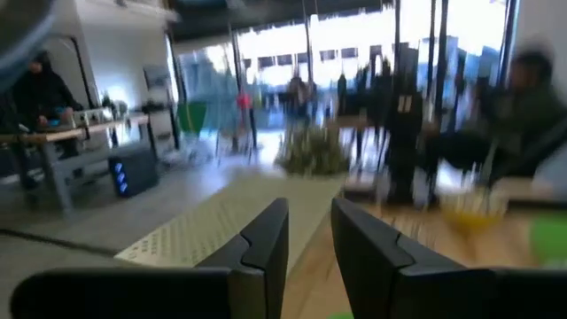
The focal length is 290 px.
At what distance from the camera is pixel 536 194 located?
0.655 meters

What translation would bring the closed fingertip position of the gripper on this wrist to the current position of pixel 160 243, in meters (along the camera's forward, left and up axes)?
(0.256, 0.169, -0.084)

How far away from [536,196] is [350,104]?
0.485 metres

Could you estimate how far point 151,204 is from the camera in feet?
9.260

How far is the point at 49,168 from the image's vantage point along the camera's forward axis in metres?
2.888

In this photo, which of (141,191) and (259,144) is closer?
(141,191)

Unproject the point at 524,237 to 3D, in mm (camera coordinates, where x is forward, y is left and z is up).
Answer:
(531, -448, -141)

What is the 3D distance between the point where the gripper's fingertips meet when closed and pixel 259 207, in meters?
0.346

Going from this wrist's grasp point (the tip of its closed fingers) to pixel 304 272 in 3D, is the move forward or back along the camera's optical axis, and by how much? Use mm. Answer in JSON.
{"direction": "forward", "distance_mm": 386}

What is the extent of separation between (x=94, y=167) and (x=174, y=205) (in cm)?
160.8

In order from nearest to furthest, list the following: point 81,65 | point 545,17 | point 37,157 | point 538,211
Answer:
point 538,211, point 545,17, point 37,157, point 81,65

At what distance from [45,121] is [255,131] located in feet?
8.039

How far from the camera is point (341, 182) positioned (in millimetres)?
525

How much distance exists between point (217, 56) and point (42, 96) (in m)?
2.200

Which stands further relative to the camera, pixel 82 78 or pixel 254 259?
pixel 82 78

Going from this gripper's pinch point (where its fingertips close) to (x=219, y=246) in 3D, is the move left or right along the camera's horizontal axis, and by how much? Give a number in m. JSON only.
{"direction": "left", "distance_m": 0.090}

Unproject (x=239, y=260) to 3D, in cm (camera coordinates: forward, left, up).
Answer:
(6.1, 1.0, -2.1)

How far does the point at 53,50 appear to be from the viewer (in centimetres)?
330.1

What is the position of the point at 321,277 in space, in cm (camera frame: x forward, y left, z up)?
(47.7, -5.9, -19.2)

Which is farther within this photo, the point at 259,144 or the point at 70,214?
the point at 259,144

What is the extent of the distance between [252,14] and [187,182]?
2.452 m

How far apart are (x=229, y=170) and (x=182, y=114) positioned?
163.7cm

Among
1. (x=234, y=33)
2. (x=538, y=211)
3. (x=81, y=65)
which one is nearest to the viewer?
(x=538, y=211)

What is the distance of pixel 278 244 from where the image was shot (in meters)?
0.073

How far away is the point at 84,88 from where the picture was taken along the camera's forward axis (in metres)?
3.547

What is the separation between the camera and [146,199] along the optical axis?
2.939 metres

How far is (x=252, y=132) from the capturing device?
435.5 cm
